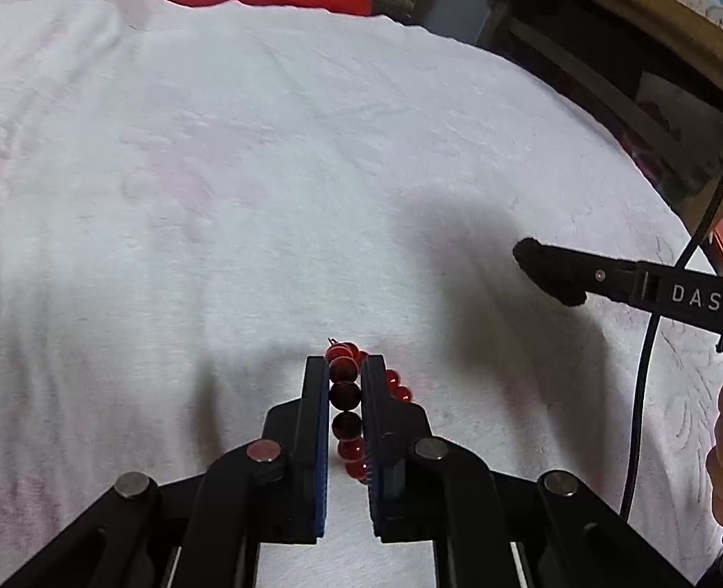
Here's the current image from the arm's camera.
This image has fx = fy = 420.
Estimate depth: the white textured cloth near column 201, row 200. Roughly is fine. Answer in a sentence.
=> Looking through the camera, the white textured cloth near column 201, row 200 is about 0.22 metres away.
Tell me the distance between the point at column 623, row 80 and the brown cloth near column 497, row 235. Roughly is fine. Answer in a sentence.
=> I don't see a brown cloth.
